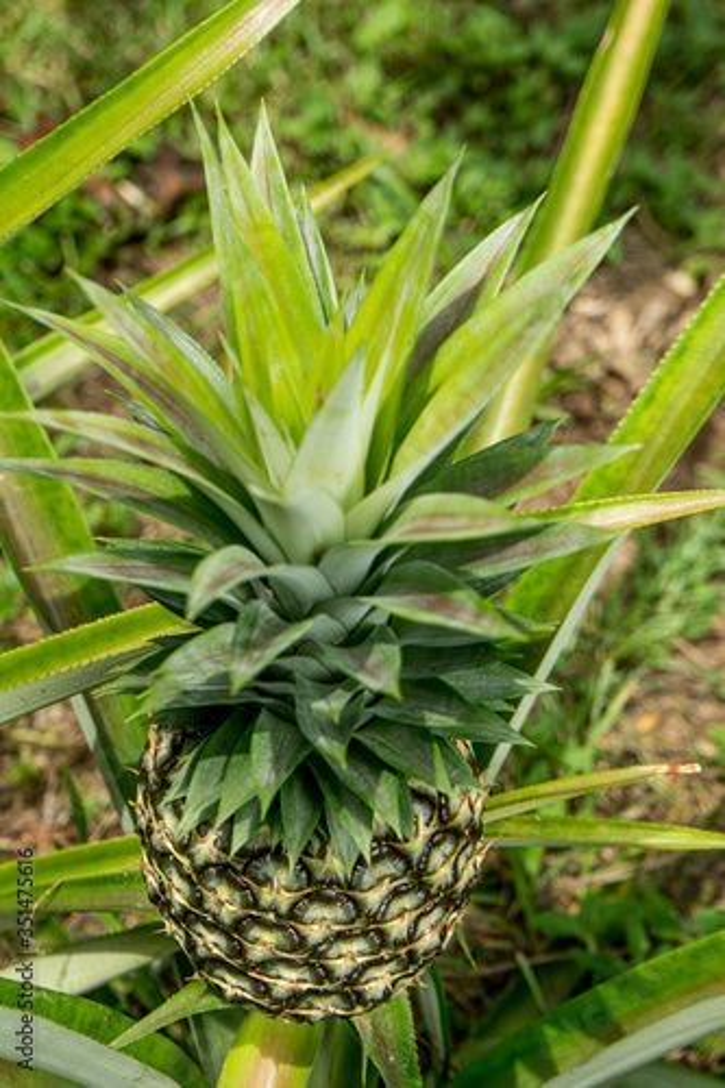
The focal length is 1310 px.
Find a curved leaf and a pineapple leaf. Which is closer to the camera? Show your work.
Curved leaf: at (575, 788), depth ≈ 48.0 cm
Pineapple leaf: at (253, 310), depth ≈ 39.6 cm
Comparison: 39.6 < 48.0
Closer: pineapple leaf
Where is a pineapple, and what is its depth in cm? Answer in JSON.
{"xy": [325, 586], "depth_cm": 42.4}
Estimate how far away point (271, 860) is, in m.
0.45
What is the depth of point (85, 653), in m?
0.49
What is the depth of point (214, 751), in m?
0.44
